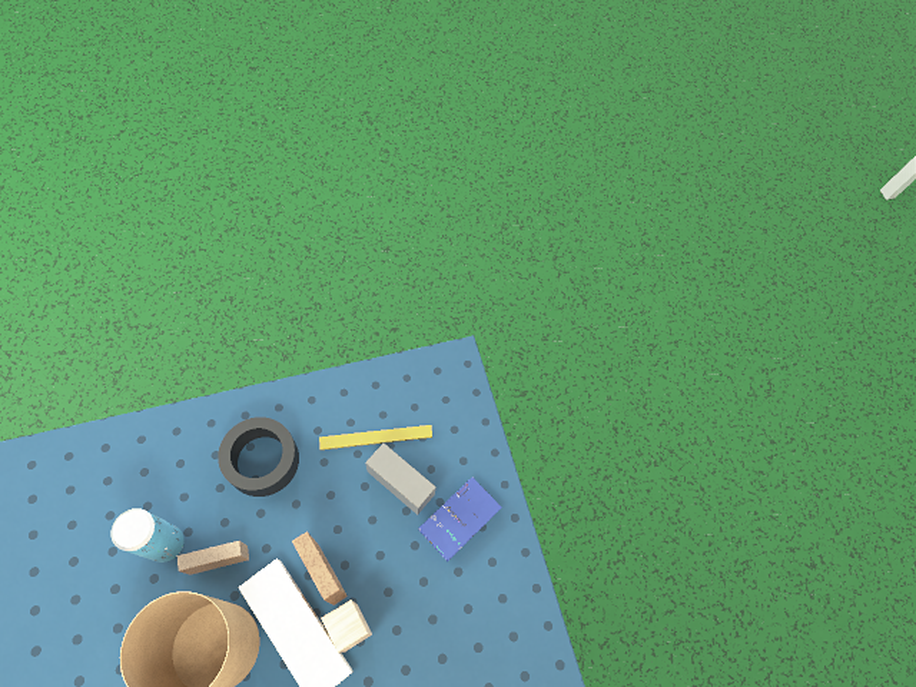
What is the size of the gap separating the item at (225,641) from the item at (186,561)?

roughly 46mm

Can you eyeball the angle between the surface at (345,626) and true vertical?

roughly 90°

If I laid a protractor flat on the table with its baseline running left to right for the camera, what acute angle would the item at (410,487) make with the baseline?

roughly 39°

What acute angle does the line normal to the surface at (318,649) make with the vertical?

roughly 0°

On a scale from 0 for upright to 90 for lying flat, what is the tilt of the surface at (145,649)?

roughly 1°

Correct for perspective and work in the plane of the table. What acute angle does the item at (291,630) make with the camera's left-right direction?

roughly 52°

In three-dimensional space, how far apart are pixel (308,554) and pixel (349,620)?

roughly 97mm

